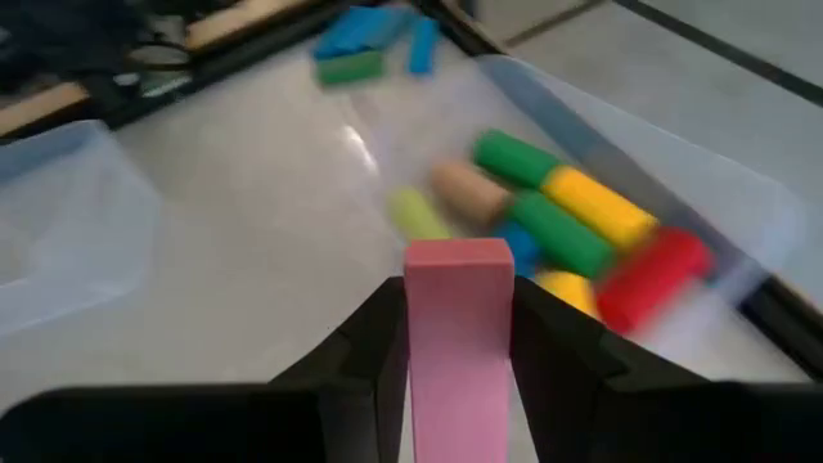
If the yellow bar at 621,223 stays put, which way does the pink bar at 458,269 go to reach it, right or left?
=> right
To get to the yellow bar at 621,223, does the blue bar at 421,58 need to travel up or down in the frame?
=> down
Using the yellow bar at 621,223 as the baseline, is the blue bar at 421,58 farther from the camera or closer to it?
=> farther
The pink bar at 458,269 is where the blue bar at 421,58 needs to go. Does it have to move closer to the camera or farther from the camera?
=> closer
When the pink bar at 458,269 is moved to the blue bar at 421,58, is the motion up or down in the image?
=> up
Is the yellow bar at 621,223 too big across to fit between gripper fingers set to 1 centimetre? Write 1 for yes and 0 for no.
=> 1
